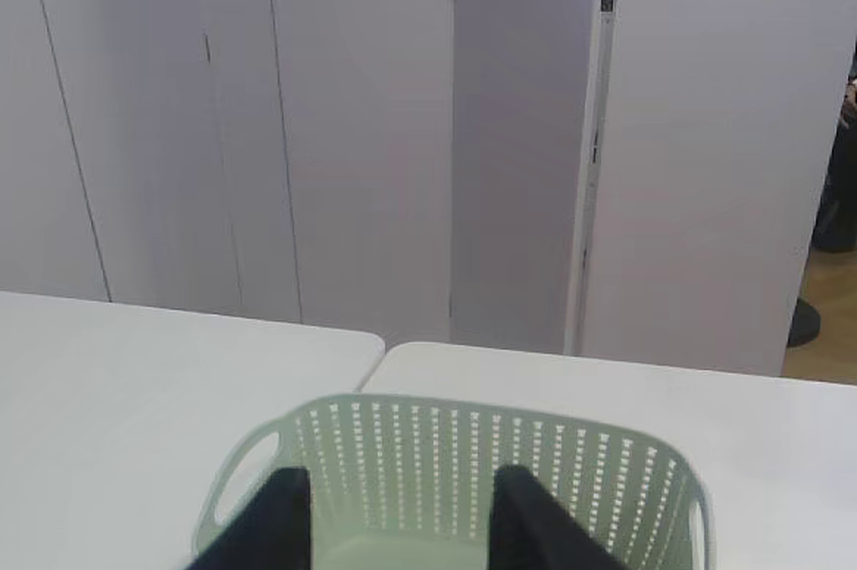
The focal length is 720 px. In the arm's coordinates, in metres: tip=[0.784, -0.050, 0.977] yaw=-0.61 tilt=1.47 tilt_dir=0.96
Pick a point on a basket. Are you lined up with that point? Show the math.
Basket: at (475, 441)
Where the gripper would land if it went straight down: below the picture
Gap right in the picture ≈ 0.042 m
Gap up in the picture ≈ 0.235 m
Picture right, in the arm's axes = (cos(yaw), sin(yaw)) = (cos(-0.61), sin(-0.61)) = (0.820, -0.573)
Picture up, in the arm's axes = (-sin(yaw), cos(yaw)) = (0.573, 0.820)
Move = gap right · picture right + gap up · picture up = 0.042 · (0.820, -0.573) + 0.235 · (0.573, 0.820) = (0.169, 0.169) m
Target = tip + move = (0.784, -0.050) + (0.169, 0.169) = (0.953, 0.119) m
Distance to move = √(0.169² + 0.169²) = 0.239 m
Lined up (within 0.02 m)? 0.239 ≥ 0.02, so no
